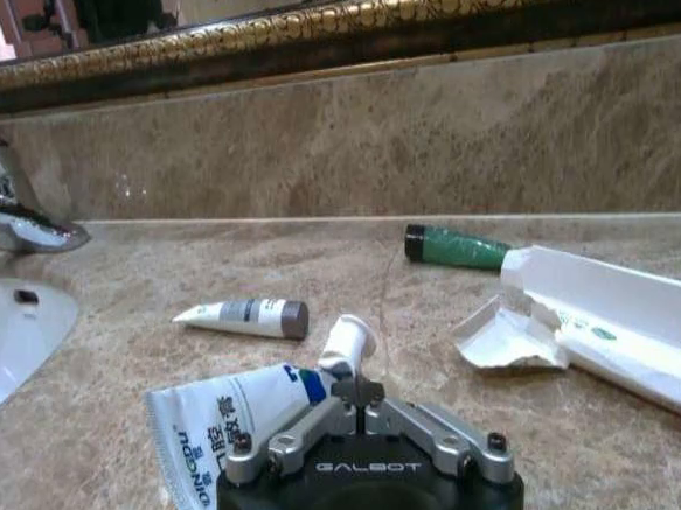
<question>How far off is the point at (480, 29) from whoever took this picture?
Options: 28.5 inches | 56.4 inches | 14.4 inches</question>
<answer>14.4 inches</answer>
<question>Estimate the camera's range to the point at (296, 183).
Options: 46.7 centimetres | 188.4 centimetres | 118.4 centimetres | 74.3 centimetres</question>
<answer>46.7 centimetres</answer>
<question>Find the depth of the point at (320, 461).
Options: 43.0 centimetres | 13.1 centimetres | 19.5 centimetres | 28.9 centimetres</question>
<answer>13.1 centimetres</answer>
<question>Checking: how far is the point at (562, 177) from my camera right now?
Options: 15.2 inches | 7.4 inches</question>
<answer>15.2 inches</answer>
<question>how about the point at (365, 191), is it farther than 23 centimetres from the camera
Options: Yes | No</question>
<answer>Yes</answer>
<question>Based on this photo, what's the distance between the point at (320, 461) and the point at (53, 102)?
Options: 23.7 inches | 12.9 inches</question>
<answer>23.7 inches</answer>
